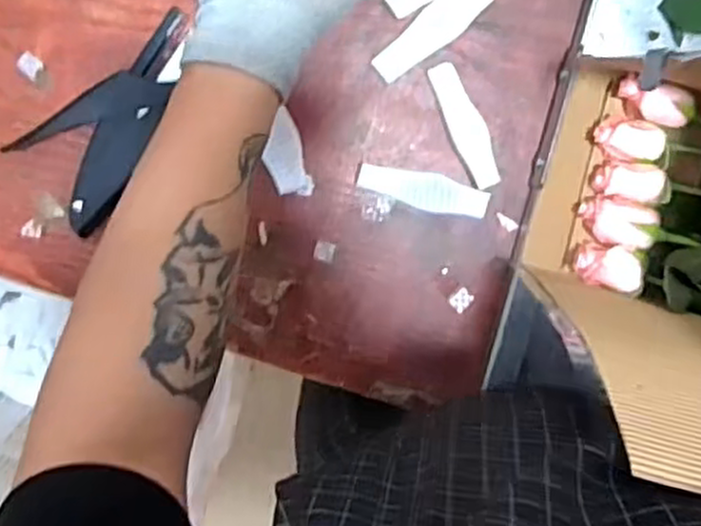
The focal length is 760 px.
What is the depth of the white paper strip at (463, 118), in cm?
51.8
